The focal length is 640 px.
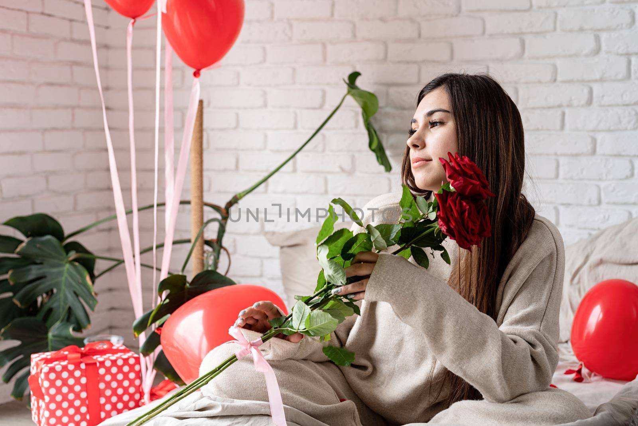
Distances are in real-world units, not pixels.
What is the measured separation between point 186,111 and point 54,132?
544mm

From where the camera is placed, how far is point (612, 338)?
1.81 meters

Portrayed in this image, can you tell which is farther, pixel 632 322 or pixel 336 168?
pixel 336 168

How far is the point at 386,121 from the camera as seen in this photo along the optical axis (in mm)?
2498

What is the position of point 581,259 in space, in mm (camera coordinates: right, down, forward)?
(859, 150, 2102)

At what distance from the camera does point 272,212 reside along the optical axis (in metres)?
2.70

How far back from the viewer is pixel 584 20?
2.22m

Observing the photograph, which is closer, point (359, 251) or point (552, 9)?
point (359, 251)

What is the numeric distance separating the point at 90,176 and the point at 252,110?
791mm

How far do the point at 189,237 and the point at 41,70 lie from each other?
0.92 meters

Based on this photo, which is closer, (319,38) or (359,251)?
(359,251)

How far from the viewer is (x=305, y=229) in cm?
251

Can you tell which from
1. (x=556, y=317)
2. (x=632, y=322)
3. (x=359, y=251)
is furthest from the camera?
(x=632, y=322)

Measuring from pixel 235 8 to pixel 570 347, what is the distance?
4.84 ft

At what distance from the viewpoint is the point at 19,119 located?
2473 mm

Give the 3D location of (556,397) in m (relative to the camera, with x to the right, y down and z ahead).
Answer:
(0.45, 0.35, 1.21)

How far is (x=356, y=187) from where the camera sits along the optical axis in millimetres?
2572

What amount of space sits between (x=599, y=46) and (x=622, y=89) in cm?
17

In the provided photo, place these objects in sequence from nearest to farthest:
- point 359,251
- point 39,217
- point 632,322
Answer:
point 359,251
point 632,322
point 39,217

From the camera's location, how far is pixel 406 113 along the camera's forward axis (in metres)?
2.46

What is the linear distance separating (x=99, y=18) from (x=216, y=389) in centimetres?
210

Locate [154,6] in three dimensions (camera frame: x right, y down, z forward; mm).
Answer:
(-760, -956, 2979)

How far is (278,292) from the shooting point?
2725 millimetres
